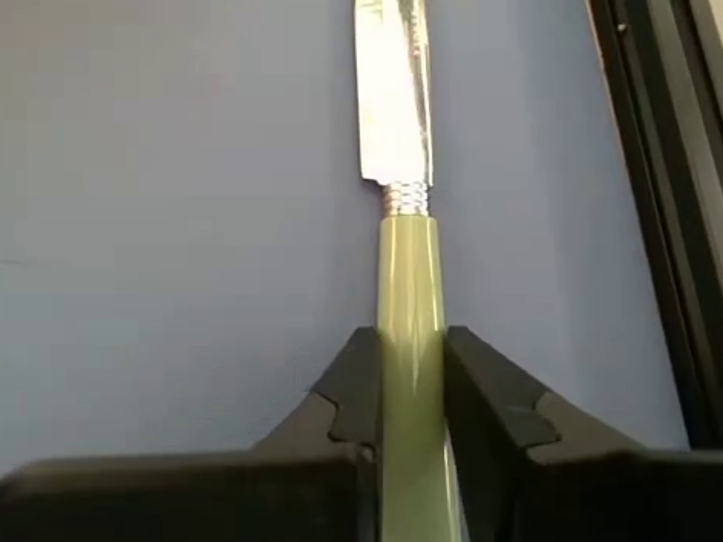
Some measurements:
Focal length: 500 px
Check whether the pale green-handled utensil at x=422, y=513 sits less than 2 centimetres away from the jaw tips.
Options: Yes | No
No
